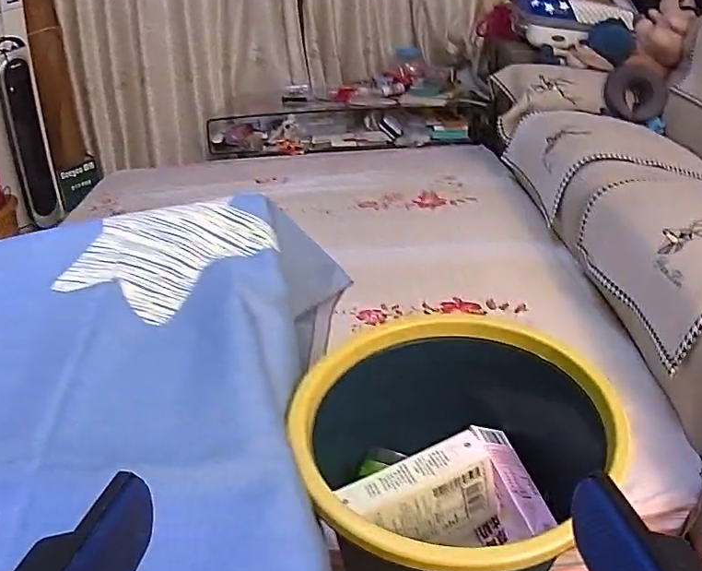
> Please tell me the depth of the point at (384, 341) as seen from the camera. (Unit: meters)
0.459 meters
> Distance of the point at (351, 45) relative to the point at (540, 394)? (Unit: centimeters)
274.4 centimeters
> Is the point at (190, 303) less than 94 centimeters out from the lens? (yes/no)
yes
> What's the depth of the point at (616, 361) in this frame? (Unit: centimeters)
114.8 centimeters
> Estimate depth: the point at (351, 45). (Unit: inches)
111.0 inches
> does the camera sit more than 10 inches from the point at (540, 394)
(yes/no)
yes
